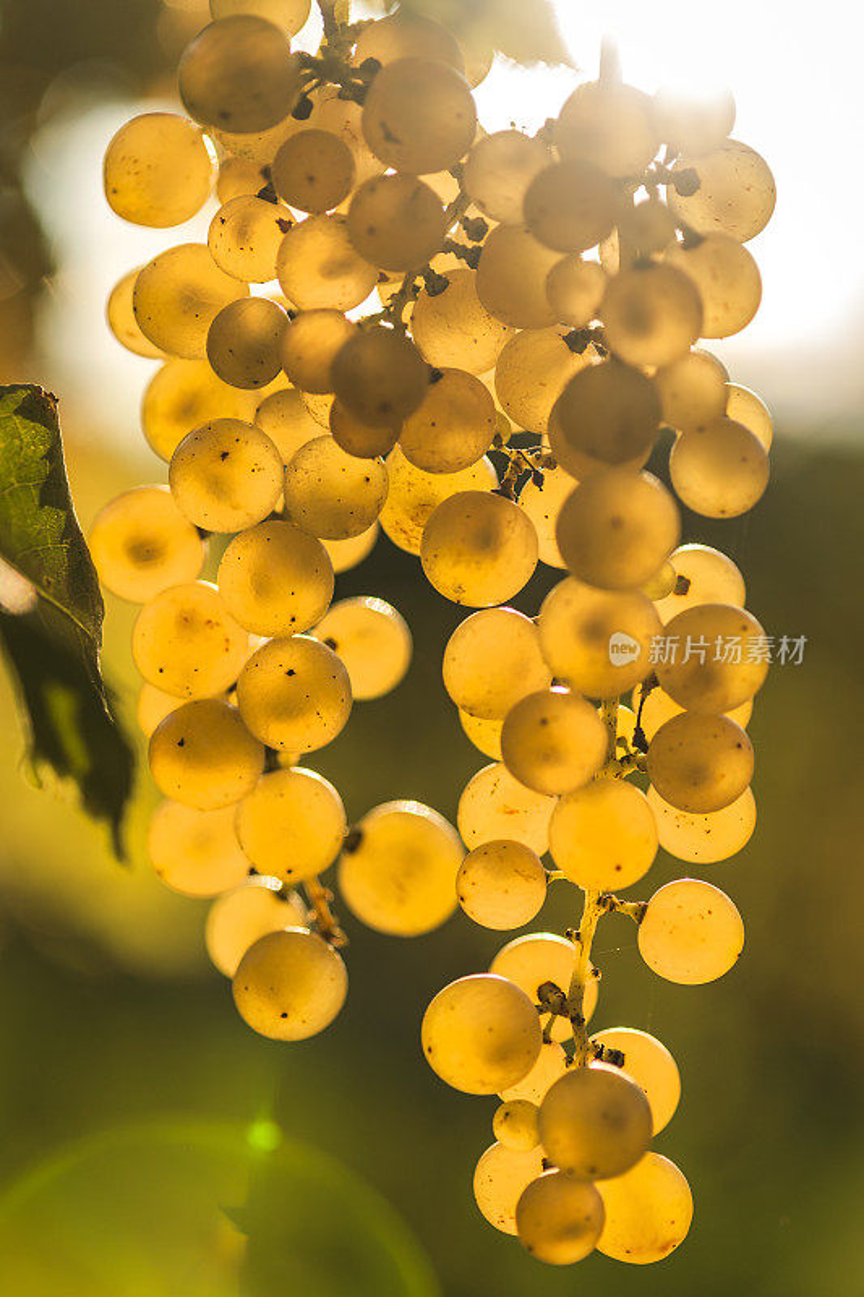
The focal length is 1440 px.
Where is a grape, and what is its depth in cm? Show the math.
Pixel: (401, 869)
Edge pixels: (393, 936), (409, 801)
Span in the image = √((409 − 393)² + (936 − 801)²) = 136 px
Real span ≈ 1.6 cm
Depth = focal length × real span / span in the image = 1440 × 1.6 / 136 = 16.9 cm
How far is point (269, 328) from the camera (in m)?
0.164
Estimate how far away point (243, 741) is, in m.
0.168
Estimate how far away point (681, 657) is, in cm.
15.7
